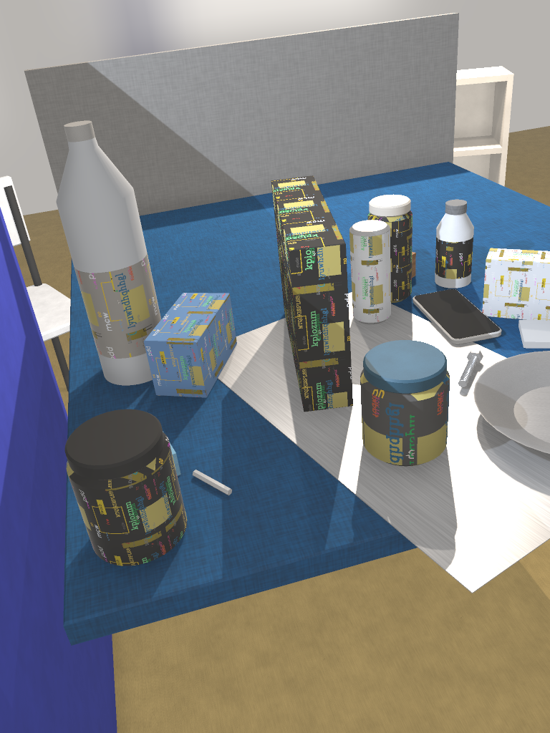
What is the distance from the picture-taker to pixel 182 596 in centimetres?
54.3

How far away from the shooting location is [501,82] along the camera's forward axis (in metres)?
1.930

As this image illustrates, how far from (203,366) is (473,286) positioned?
1.476ft

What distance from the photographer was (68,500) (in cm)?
65.2

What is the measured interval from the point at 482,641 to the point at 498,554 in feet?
3.575

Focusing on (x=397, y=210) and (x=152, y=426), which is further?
(x=397, y=210)

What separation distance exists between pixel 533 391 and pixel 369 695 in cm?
95.9

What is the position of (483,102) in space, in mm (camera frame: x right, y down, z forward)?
(654, -830, 2050)

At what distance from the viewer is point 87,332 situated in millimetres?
973

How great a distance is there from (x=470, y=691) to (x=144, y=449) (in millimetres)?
1181

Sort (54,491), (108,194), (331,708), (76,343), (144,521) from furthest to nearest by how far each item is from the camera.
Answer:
(331,708), (54,491), (76,343), (108,194), (144,521)

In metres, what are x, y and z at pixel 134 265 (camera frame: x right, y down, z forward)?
(-0.164, -0.118, 0.764)

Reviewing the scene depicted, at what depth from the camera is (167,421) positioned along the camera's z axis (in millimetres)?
753

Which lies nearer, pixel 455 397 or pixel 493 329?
pixel 455 397

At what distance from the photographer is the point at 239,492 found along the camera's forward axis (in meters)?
0.636

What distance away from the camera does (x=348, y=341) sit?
69.6 cm

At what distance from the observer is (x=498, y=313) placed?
0.883m

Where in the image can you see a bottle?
(108, 256)
